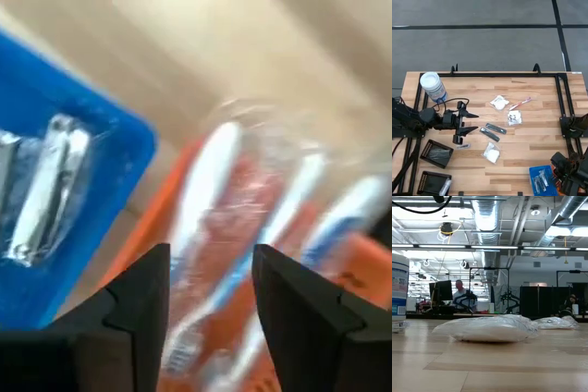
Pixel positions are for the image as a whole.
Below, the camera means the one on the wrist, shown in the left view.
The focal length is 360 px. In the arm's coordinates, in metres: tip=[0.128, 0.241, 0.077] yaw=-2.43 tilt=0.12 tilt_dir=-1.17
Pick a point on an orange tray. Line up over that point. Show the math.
Orange tray: pixel (146, 235)
Where the gripper would land: (200, 220)
Offset right in the image ≈ -0.022 m
Offset up in the image ≈ -0.005 m
Image right, in the arm's axes = (cos(yaw), sin(yaw)) = (cos(-2.43), sin(-2.43)) = (-0.757, -0.653)
Image up, in the arm's axes = (-sin(yaw), cos(yaw)) = (0.653, -0.757)
Move = offset right * image right + offset up * image up = -0.022 * (-0.757, -0.653) + (-0.005) * (0.653, -0.757) = (0.013, 0.018) m
Target = tip + move = (0.128, 0.241) + (0.013, 0.018) = (0.141, 0.259) m
Length of the move = sqrt(0.013^2 + 0.018^2) = 0.022 m
Lined up before the move (within 0.02 m)? 0.022 >= 0.02, so no
